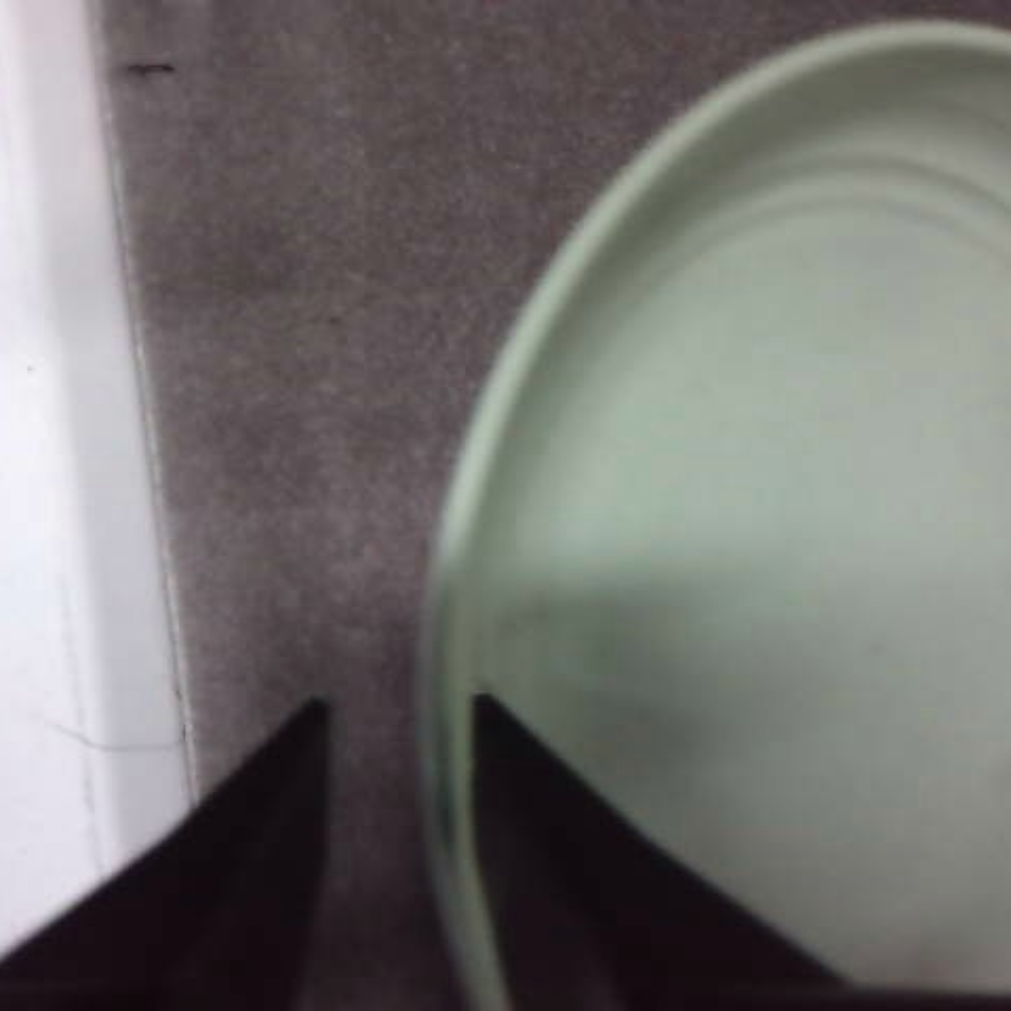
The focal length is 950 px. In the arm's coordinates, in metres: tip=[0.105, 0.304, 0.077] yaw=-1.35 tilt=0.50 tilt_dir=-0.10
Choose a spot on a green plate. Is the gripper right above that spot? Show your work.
Green plate: at (761, 422)
Where the gripper would land: (349, 689)
Gap right in the image ~ 0.082 m
Gap up in the image ~ 0.053 m
Image right, in the arm's axes = (cos(yaw), sin(yaw)) = (cos(-1.35), sin(-1.35)) = (0.219, -0.976)
Image up, in the arm's axes = (-sin(yaw), cos(yaw)) = (0.976, 0.219)
Move = gap right * image right + gap up * image up = 0.082 * (0.219, -0.976) + 0.053 * (0.976, 0.219) = (0.070, -0.068) m
New position = tip + move = (0.105, 0.304) + (0.070, -0.068) = (0.175, 0.236) m
Distance to move = sqrt(0.070**2 + (-0.068)**2) = 0.098 m
Lined up (within 0.02 m)? 0.098 >= 0.02, so no
